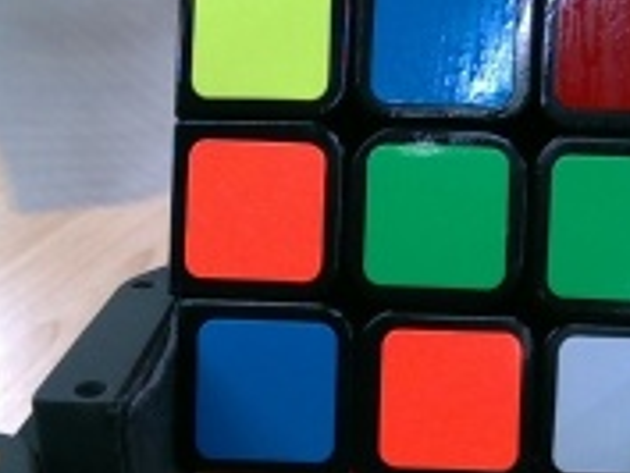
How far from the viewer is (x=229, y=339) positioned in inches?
3.44

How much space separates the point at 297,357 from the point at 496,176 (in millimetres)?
30

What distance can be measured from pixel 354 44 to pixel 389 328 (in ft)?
0.10

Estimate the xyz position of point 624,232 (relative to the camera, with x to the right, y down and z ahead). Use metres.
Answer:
(0.034, 0.000, 0.083)

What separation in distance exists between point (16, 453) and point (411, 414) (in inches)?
1.60

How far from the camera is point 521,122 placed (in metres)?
0.09

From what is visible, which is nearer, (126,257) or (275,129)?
(275,129)

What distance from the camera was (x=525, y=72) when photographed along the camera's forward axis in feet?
0.28

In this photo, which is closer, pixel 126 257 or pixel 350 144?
pixel 350 144

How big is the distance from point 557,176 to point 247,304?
0.04 metres

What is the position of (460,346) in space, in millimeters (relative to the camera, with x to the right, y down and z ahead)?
(16, 12, 84)

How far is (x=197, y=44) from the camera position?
9.0 centimetres

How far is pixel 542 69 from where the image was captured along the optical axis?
8.4cm

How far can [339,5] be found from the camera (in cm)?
8.7

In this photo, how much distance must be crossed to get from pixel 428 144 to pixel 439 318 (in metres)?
0.02

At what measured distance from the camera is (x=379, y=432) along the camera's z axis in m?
0.09

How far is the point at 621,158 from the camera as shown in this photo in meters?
0.08

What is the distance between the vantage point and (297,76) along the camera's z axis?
0.09 m

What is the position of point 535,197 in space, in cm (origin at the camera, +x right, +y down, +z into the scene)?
(2.4, -0.4, 8.4)

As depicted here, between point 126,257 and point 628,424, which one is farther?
point 126,257
